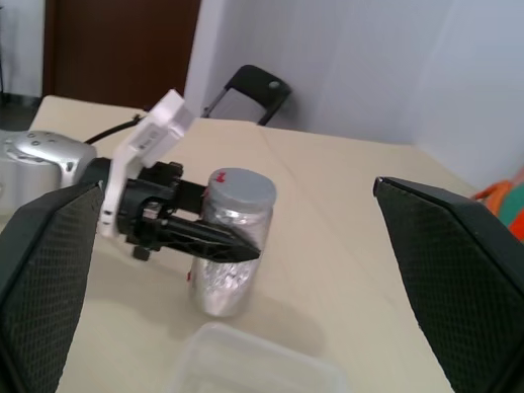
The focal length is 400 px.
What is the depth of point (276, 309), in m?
0.358
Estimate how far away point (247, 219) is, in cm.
28.3
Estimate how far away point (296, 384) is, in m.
0.292
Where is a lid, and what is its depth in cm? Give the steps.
Location: (242, 190)
Endpoints: (208, 186), (276, 193)
Span in pixels = sqrt((276 - 208)**2 + (193 - 186)**2) = 68 px
True span ~ 5.2 cm
Distance from the camera = focal length * true span / span in pixels = 400 * 5.2 / 68 = 30.6 cm
